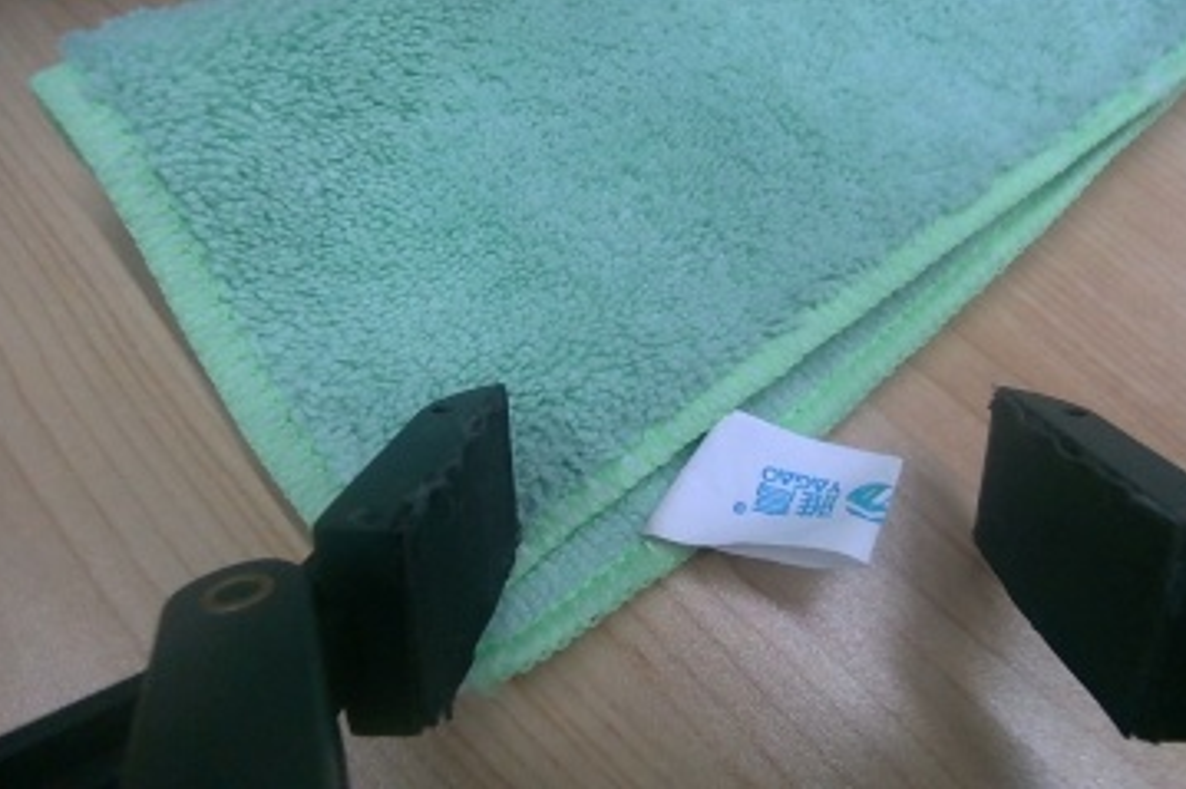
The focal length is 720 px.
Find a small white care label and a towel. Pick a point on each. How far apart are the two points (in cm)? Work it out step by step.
Small white care label: pixel (778, 496), depth: about 10.0 cm
Towel: pixel (649, 209), depth: about 12.4 cm
Gap in the image plane: about 5.0 cm
Depth gap = 12.4 - 10.0 = 2.4 cm
Distance = sqrt(gap in the image plane^2 + depth gap^2) = sqrt(5.0^2 + 2.4^2) = 5.5 cm
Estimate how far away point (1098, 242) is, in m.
0.133
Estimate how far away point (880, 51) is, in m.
0.141
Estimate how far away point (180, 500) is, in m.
0.107
